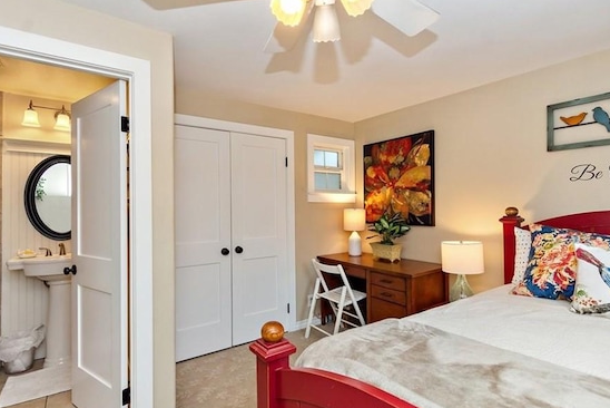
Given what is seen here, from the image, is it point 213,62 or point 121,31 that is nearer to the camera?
point 121,31

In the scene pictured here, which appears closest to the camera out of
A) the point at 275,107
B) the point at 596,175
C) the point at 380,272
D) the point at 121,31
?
the point at 121,31

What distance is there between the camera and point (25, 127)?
270cm

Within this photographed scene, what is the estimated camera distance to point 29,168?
2.72 m

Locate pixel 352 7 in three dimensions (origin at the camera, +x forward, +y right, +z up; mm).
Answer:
(1073, 152, 628)

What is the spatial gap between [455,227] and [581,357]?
186 centimetres

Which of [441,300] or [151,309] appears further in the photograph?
[441,300]

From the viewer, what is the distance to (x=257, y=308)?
313cm

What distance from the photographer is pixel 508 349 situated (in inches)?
44.3

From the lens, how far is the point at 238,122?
3048mm

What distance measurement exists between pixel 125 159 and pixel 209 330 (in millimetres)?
1704

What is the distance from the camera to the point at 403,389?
34.9 inches

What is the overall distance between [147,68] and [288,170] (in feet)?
5.56

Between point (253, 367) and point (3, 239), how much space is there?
2.18m

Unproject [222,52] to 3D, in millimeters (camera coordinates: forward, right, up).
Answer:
(2142, -526, 958)

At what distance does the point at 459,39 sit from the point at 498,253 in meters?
1.58

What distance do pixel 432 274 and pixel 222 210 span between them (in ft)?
6.07

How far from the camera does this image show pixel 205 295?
286cm

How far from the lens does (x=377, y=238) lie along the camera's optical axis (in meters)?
3.55

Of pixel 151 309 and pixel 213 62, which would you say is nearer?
pixel 151 309

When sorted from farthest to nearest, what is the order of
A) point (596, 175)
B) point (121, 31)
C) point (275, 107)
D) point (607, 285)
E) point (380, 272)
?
point (275, 107) > point (380, 272) > point (596, 175) > point (121, 31) > point (607, 285)

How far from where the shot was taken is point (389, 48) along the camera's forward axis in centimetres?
205

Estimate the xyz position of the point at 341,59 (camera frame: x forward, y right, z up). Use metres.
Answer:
(2.23, 0.24, 0.96)
